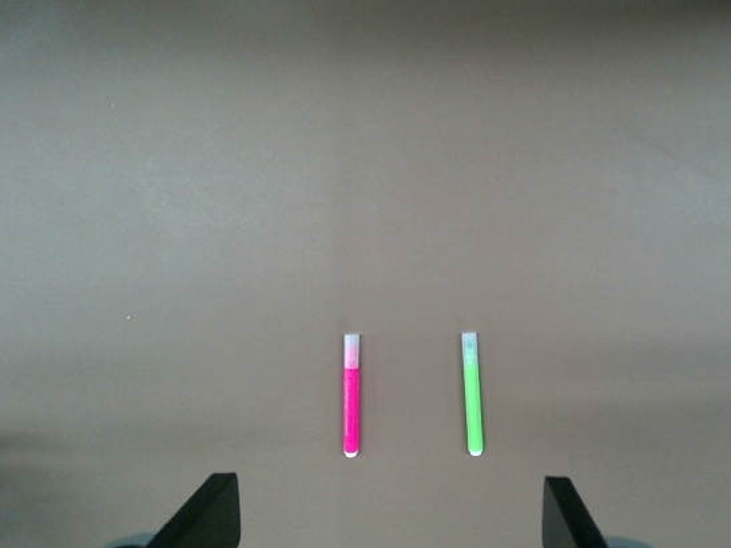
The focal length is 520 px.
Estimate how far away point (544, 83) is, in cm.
52.9
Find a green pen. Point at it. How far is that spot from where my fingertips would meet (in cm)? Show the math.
Where the fingertips would meet: at (396, 489), depth ≈ 16.4 cm
Green pen: at (468, 338), depth ≈ 54.7 cm
Ahead = object depth - fingertip depth = 54.7 - 16.4 = 38.3 cm
Right of the fingertips ≈ 5.0 cm
Down from the fingertips ≈ -2.0 cm
Total distance = sqrt(ahead^2 + right^2 + down^2) = sqrt(38.3^2 + 5.0^2 + (-2.0)^2) = 38.7 cm
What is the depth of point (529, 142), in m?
0.534
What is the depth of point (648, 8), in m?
0.523
